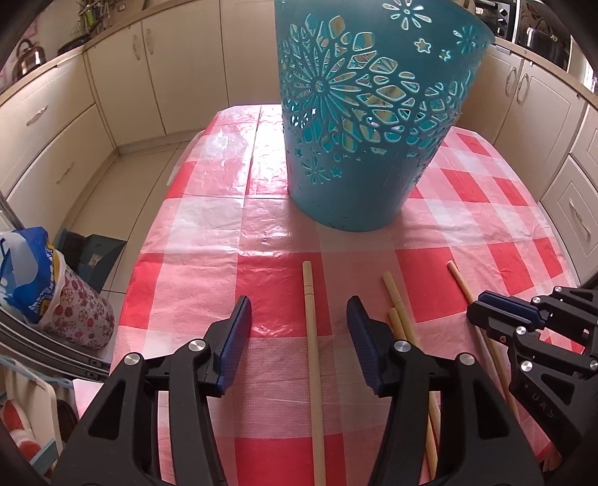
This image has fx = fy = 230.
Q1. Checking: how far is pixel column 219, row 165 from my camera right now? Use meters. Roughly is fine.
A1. 0.21 meters.

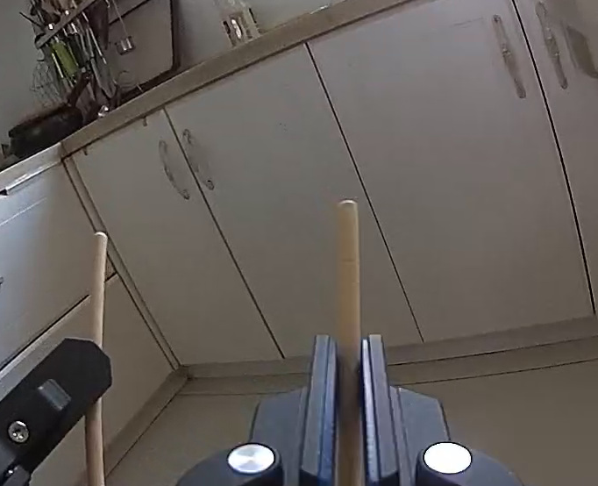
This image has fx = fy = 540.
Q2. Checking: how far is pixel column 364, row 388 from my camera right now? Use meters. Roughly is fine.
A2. 0.10 meters.

